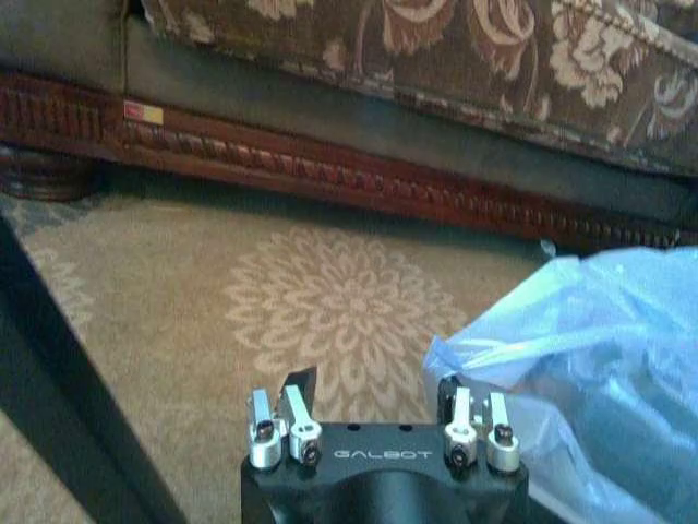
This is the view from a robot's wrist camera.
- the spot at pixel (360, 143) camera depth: 685mm
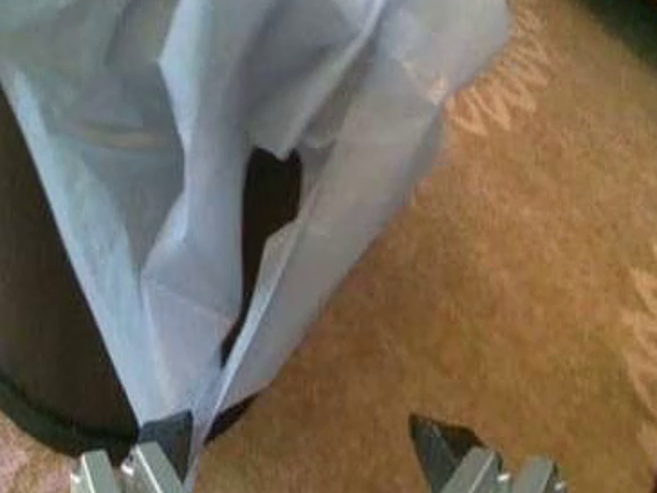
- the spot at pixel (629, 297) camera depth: 563mm
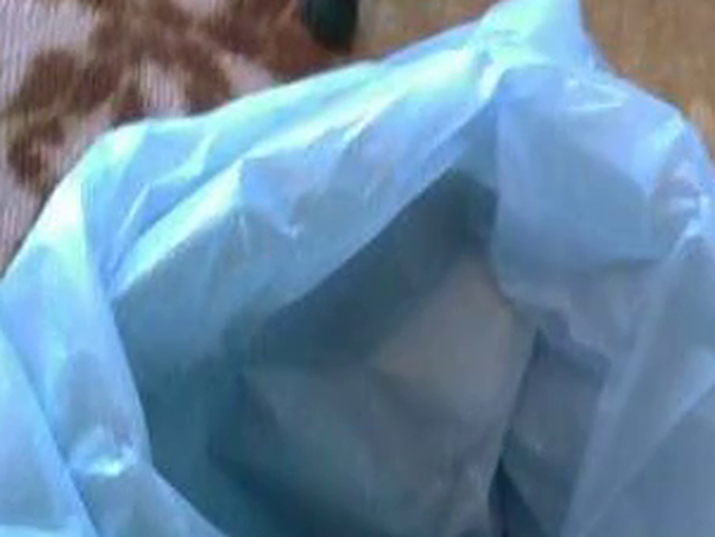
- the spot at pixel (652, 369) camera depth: 174mm
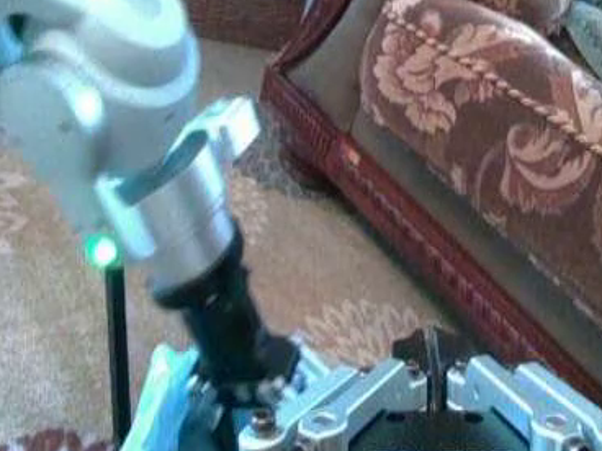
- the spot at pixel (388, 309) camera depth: 1059mm
